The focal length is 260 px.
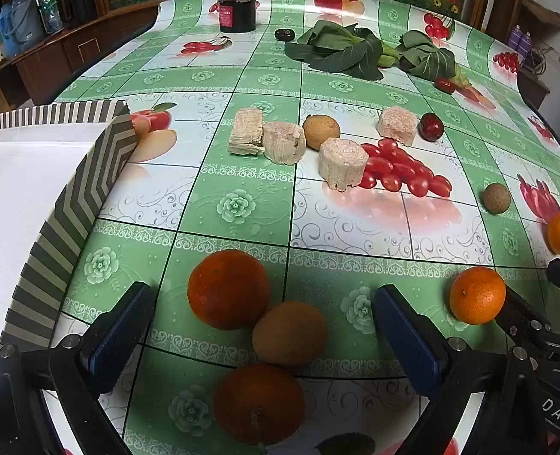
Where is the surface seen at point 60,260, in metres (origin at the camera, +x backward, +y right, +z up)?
(-0.097, -0.109, -0.018)

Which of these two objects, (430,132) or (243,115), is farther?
(430,132)

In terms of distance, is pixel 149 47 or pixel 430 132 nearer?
pixel 430 132

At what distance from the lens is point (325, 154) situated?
0.462 feet

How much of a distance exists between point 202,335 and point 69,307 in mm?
76

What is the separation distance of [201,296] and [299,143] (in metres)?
0.104

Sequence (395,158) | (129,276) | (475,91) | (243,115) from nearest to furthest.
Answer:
(129,276), (243,115), (395,158), (475,91)

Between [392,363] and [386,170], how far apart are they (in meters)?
0.119

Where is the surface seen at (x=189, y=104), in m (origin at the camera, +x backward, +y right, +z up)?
(-0.195, -0.075, 0.103)

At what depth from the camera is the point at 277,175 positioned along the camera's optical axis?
155mm

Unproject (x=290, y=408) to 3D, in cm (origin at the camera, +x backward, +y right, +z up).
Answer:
(-6.9, 0.4, -5.7)

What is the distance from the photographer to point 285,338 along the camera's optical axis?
0.283ft

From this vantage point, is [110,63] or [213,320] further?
[110,63]

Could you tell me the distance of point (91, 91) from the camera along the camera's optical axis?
0.220 m

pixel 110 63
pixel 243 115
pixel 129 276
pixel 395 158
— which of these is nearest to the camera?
pixel 129 276

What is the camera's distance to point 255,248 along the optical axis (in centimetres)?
12.9

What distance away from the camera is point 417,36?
0.261 metres

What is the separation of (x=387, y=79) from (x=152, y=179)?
10.43 inches

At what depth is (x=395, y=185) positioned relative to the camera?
157 mm

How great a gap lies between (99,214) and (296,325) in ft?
0.429

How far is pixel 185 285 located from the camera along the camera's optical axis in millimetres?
116

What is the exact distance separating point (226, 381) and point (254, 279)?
0.038 m

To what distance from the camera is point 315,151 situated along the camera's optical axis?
16.8 cm
